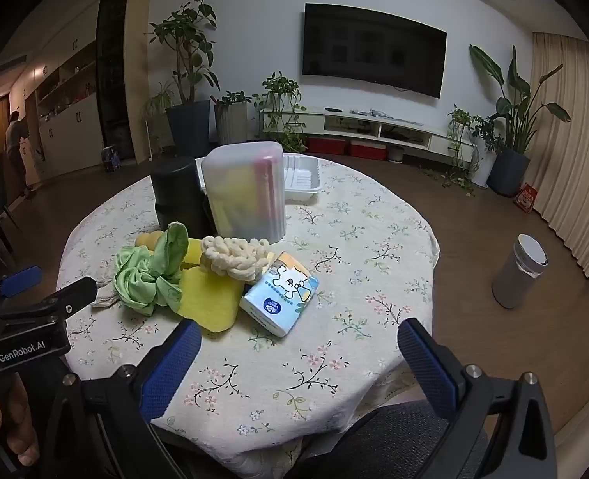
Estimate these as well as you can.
The camera depth at the tissue pack at x=280, y=293 is 8.7 inches.
The range from the camera to the white tray at x=302, y=178 is 20.2 inches.
Of the point at x=236, y=403 and the point at x=384, y=111, the more remote from the camera is the point at x=384, y=111.
Out of the point at x=162, y=141 and the point at x=189, y=233, the one further from the camera is the point at x=162, y=141.
The tissue pack at x=280, y=293 and the white tray at x=302, y=178 sit about 13.6 inches from each other.
